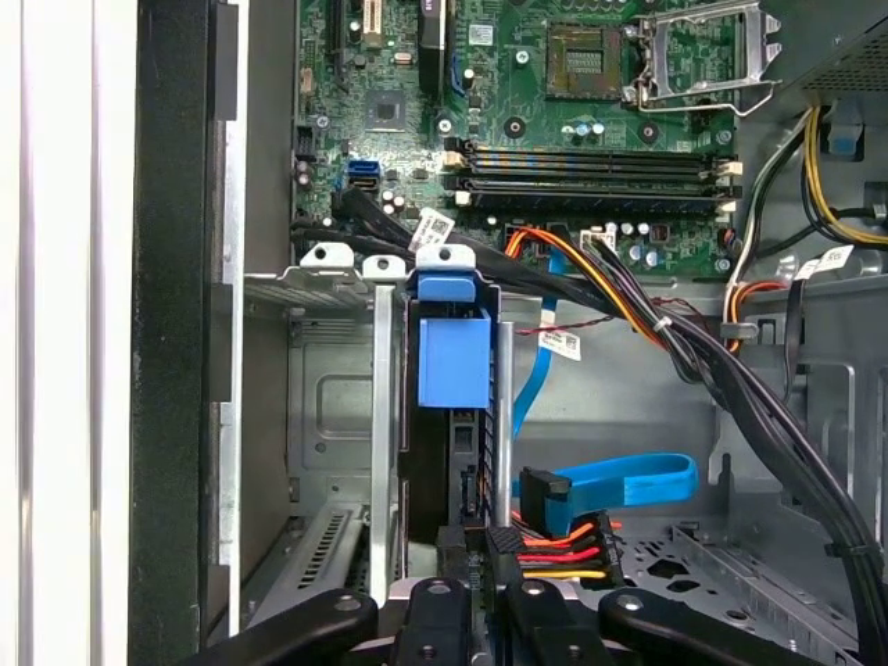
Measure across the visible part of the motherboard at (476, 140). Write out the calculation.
Real size ≈ 24.4 cm
Opposite edges: (294, 140), (733, 140)
Apparent size = 733 − 294 = 439 px
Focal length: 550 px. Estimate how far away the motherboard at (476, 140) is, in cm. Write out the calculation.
Distance = focal length × real size / apparent size = 550 × 24.4 / 439 = 30.6 cm
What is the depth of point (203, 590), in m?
0.14
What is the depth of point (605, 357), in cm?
32.7
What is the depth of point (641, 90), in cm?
30.6
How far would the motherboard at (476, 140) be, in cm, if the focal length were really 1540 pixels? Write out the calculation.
Distance = focal length × real size / apparent size = 1540 × 24.4 / 439 = 85.6 cm
